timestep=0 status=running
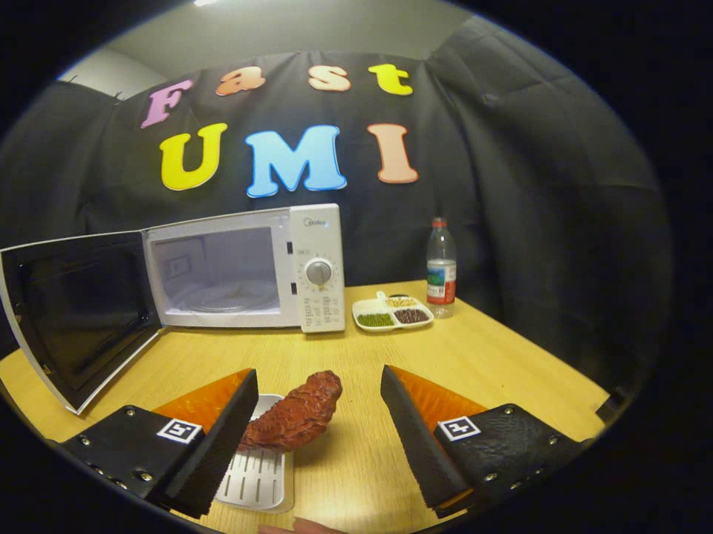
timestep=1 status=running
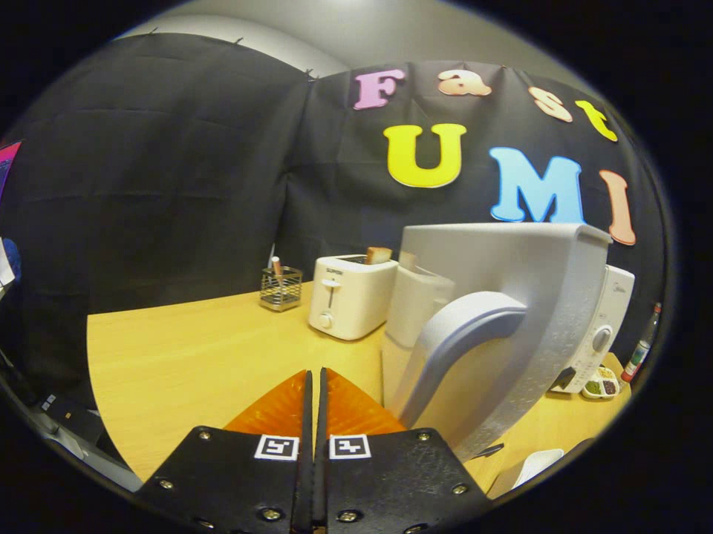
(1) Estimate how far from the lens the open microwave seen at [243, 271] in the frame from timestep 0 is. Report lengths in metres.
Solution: Estimated at 0.39 m.
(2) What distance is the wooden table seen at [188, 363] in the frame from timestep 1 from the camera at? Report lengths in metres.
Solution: Its depth is about 0.28 m.
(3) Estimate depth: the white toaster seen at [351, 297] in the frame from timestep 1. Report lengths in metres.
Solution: I'd say 0.40 m.
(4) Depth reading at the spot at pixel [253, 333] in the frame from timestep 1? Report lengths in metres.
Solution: Close to 0.43 m.
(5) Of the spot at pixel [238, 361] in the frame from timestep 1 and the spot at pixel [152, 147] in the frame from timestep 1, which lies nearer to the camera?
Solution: The spot at pixel [238, 361] in the frame from timestep 1, by the look of it.
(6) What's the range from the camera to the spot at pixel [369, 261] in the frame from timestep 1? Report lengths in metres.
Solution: Close to 0.47 m.
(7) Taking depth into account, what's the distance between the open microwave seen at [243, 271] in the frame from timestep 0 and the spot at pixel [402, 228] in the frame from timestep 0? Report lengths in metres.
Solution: About 0.58 m, straight-line.
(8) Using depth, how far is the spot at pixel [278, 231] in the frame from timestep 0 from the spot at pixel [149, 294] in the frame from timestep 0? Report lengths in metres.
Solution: About 0.30 m apart.
